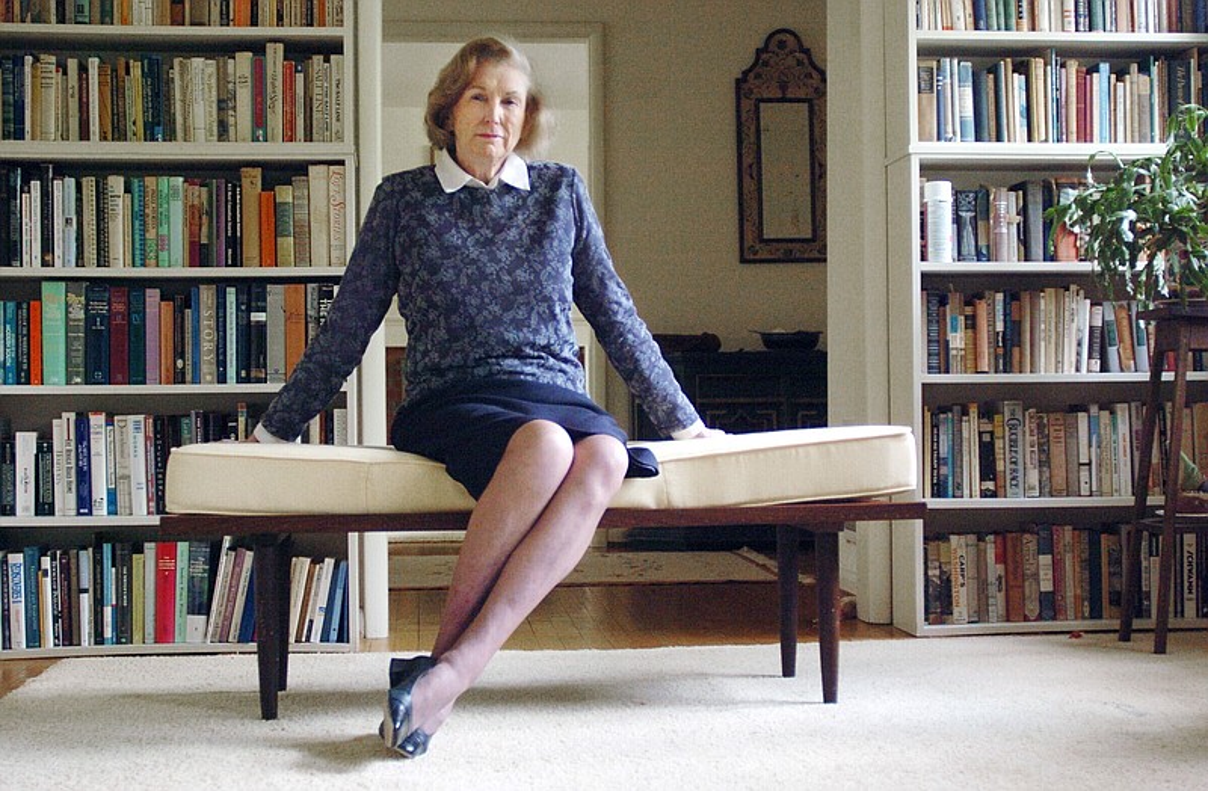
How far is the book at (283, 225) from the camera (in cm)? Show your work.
Edges: (283, 185), (284, 267)
Real size ≈ 20.7 cm
Size in pixels = √((284 - 283)² + (267 - 185)²) = 82 px
Focal length ≈ 1380 px
Distance = focal length × real size / size in pixels = 1380 × 20.7 / 82 = 348.4 cm
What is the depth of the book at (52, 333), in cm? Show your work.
Edges: (52, 281), (55, 386)
Real size ≈ 25.9 cm
Size in pixels = √((55 - 52)² + (386 - 281)²) = 105 px
Distance = focal length × real size / size in pixels = 1380 × 25.9 / 105 = 340.4 cm
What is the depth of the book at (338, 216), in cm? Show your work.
Edges: (336, 165), (338, 266)
Real size ≈ 25.5 cm
Size in pixels = √((338 - 336)² + (266 - 165)²) = 101 px
Distance = focal length × real size / size in pixels = 1380 × 25.5 / 101 = 348.4 cm
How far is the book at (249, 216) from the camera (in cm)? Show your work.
Edges: (251, 167), (251, 267)
Real size ≈ 25.2 cm
Size in pixels = 267 - 167 = 100 px
Distance = focal length × real size / size in pixels = 1380 × 25.2 / 100 = 347.8 cm
